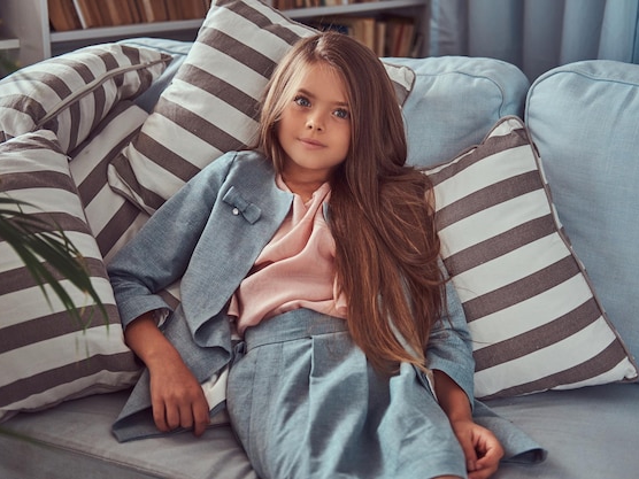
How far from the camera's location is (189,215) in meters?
1.53

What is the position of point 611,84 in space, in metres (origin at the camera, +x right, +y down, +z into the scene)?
(0.49, -0.26, 1.65)

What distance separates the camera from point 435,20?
2632mm

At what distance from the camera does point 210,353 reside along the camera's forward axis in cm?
143

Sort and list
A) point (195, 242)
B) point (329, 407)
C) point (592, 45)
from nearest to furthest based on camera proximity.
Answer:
point (329, 407), point (195, 242), point (592, 45)

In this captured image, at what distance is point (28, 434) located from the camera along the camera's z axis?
4.27 feet

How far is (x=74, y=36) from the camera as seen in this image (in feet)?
7.91

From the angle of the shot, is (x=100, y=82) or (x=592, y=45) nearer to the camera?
(x=100, y=82)

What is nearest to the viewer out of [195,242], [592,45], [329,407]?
[329,407]

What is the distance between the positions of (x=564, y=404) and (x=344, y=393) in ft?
1.21

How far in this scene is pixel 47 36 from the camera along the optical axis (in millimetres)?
2328

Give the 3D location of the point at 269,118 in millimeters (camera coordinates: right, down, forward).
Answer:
(-80, -192, 1578)

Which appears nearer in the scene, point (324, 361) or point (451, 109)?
point (324, 361)

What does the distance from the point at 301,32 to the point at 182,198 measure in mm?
403

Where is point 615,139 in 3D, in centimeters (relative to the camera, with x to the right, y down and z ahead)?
(47, -16, 157)

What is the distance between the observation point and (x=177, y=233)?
1.52 meters

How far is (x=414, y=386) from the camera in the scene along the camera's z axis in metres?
1.33

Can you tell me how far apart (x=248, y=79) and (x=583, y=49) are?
3.06ft

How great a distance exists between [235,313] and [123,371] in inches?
7.4

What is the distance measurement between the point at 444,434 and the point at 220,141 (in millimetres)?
683

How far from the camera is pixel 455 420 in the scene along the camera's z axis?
1357mm

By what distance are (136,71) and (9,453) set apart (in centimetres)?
78

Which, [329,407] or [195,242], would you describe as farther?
[195,242]
